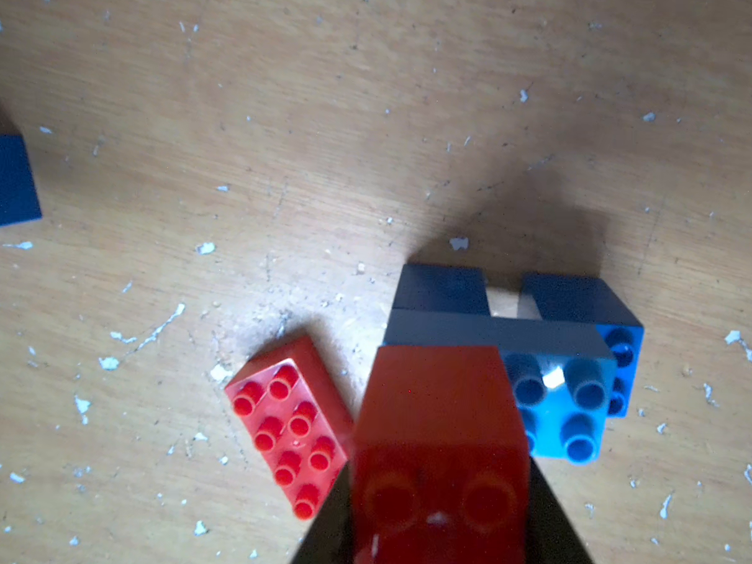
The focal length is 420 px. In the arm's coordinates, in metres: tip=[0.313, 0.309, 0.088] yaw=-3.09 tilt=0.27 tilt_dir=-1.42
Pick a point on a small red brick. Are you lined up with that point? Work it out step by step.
Small red brick: pixel (438, 440)
Going straight down, the gripper lands at: (427, 480)
Offset right in the picture: about 0.002 m
Offset up in the picture: about 0.025 m
Picture right, in the arm's axes = (cos(yaw), sin(yaw)) = (cos(-3.09), sin(-3.09)) = (-0.999, -0.052)
Picture up, in the arm's axes = (-sin(yaw), cos(yaw)) = (0.052, -0.999)
Move = offset right * picture right + offset up * picture up = 0.002 * (-0.999, -0.052) + 0.025 * (0.052, -0.999) = (-0.001, -0.025) m
New position = tip + move = (0.313, 0.309) + (-0.001, -0.025) = (0.312, 0.284) m
Length of the move = sqrt((-0.001)^2 + (-0.025)^2) = 0.025 m
Lined up (within 0.02 m)? 0.025 >= 0.02, so no
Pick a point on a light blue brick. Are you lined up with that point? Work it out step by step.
Light blue brick: pixel (564, 412)
Going straight down, the gripper lands at: (427, 480)
Offset right in the picture: about 0.036 m
Offset up in the picture: about 0.005 m
Picture right, in the arm's axes = (cos(yaw), sin(yaw)) = (cos(-3.09), sin(-3.09)) = (-0.999, -0.052)
Picture up, in the arm's axes = (-sin(yaw), cos(yaw)) = (0.052, -0.999)
Move = offset right * picture right + offset up * picture up = 0.036 * (-0.999, -0.052) + 0.005 * (0.052, -0.999) = (-0.036, -0.007) m
New position = tip + move = (0.313, 0.309) + (-0.036, -0.007) = (0.277, 0.302) m
Length of the move = sqrt((-0.036)^2 + (-0.007)^2) = 0.037 m
Lined up (within 0.02 m)? 0.037 >= 0.02, so no
